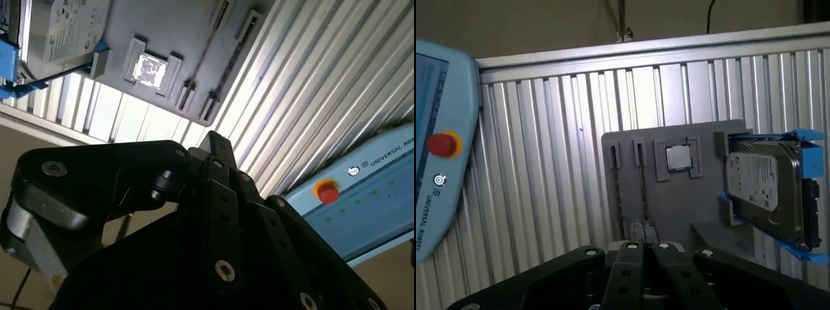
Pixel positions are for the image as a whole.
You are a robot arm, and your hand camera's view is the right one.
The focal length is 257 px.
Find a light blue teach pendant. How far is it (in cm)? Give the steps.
Position in the image: (432, 162)
Opposite edges: (448, 48), (448, 228)
Span in the image = 228 − 48 = 180 px
Real span ≈ 24.2 cm
Distance from the camera = focal length × real span / span in the image = 257 × 24.2 / 180 = 34.6 cm
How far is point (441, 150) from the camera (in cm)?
31.8
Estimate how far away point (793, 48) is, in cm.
36.1
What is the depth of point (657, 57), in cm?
36.1
